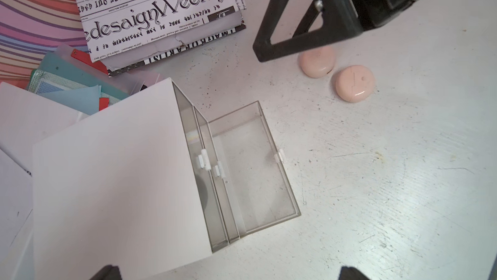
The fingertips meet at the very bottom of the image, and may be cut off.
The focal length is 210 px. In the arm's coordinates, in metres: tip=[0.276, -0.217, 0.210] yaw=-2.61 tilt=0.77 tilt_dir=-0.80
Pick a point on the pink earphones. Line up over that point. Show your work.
Pink earphones: pixel (354, 83)
Where the gripper would land: (272, 241)
Offset right in the image ≈ 0.123 m
Offset up in the image ≈ 0.195 m
Image right, in the arm's axes = (cos(yaw), sin(yaw)) = (cos(-2.61), sin(-2.61)) = (-0.862, -0.507)
Image up, in the arm's axes = (-sin(yaw), cos(yaw)) = (0.507, -0.862)
Move = offset right × image right + offset up × image up = 0.123 × (-0.862, -0.507) + 0.195 × (0.507, -0.862) = (-0.007, -0.230) m
New position = tip + move = (0.276, -0.217) + (-0.007, -0.230) = (0.269, -0.447) m
Distance to move = √((-0.007)² + (-0.230)²) = 0.230 m
Already lined up (within 0.02 m)? 0.230 ≥ 0.02, so no
